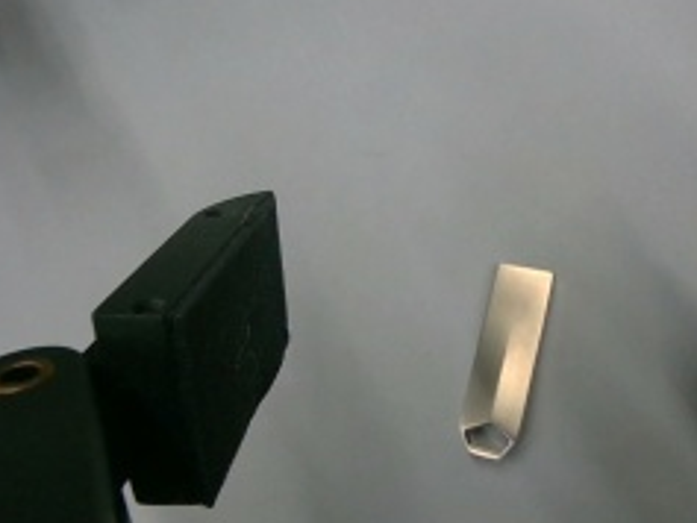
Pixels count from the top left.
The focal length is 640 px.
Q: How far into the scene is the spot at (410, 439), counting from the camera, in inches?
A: 5.1 in
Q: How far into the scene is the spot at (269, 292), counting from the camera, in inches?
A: 3.9 in
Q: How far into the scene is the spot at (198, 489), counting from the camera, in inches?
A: 3.1 in
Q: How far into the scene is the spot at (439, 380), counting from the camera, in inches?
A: 5.2 in
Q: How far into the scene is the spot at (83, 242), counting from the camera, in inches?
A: 7.2 in
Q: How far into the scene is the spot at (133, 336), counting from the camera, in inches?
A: 2.9 in
